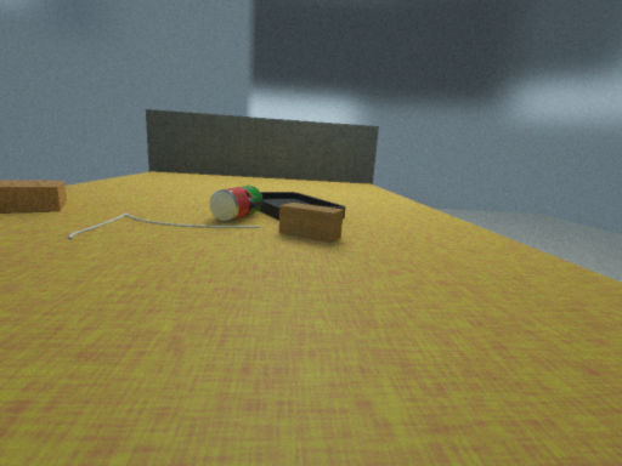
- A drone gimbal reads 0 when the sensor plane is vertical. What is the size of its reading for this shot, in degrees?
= 14
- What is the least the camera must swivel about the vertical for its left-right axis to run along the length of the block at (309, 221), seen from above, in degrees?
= 25
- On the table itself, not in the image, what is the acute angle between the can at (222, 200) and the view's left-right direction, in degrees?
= 74
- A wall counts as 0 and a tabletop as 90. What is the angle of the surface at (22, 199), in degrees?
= 0
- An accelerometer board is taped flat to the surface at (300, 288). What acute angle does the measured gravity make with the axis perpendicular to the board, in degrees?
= 0
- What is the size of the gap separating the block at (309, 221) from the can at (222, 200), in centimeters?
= 10.0
